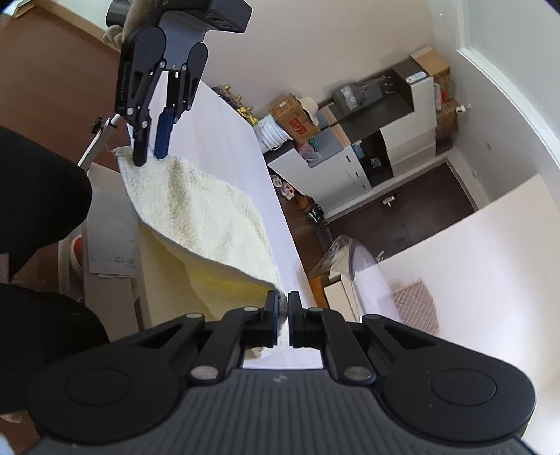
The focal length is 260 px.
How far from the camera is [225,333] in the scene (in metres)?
0.076

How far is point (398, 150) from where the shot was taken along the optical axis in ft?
8.816

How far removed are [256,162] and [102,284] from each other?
43.7 cm

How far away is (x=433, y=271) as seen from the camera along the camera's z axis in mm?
1655

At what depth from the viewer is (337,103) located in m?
2.219

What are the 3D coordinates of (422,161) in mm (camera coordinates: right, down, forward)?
(1881, -1016, 3008)

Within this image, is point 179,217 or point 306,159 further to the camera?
point 306,159

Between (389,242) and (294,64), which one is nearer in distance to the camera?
(294,64)

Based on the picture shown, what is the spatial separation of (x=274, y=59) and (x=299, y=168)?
3.756 feet

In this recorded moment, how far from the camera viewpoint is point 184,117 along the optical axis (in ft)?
1.214

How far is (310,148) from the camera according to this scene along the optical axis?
236.5cm

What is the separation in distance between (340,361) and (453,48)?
276.6 cm

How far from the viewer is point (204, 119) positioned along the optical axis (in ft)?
1.417

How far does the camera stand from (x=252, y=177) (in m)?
0.517

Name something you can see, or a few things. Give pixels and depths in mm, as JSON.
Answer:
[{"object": "towel", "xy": [202, 217], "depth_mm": 271}]

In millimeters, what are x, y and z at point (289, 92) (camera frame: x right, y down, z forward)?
(75, -1257, 2021)

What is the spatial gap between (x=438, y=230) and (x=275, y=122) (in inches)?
95.50
